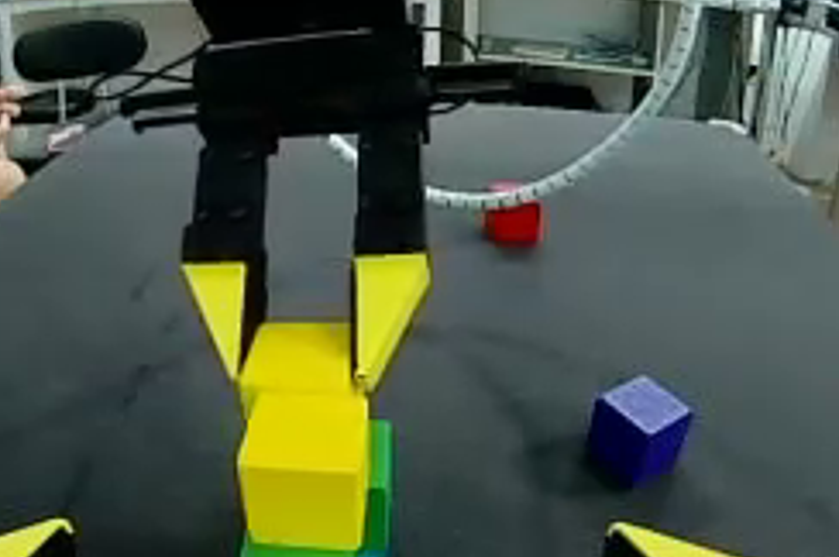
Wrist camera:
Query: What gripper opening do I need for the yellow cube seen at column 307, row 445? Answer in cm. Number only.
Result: 3.2
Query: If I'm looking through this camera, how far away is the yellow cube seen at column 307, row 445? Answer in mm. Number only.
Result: 180
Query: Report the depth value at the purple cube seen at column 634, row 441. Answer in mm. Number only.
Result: 268
